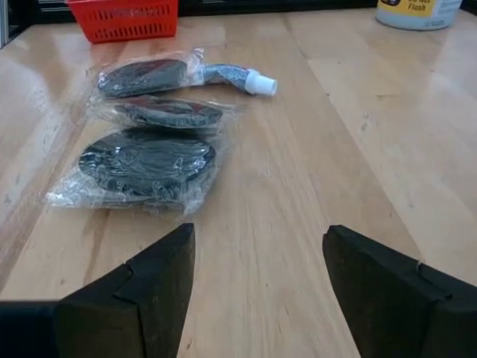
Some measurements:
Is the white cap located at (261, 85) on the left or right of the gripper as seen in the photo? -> right
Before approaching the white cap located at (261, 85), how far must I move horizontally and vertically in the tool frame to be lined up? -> right 24 mm; up 32 mm
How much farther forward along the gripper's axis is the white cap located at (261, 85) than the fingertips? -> 238 mm
